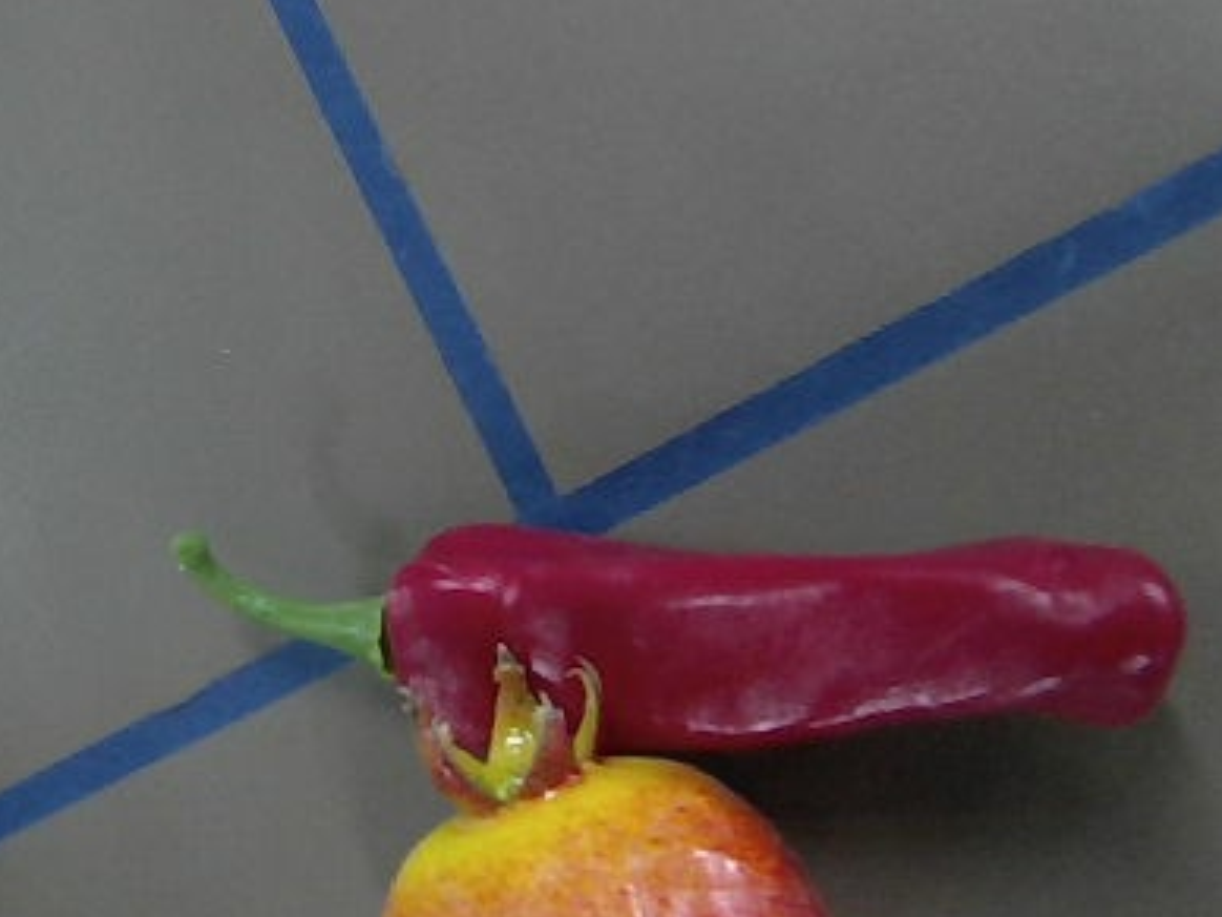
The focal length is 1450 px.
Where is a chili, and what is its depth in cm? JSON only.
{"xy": [722, 650], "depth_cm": 20.5}
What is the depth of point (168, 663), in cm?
27.5
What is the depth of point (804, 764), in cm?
23.0
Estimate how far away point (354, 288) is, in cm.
26.9
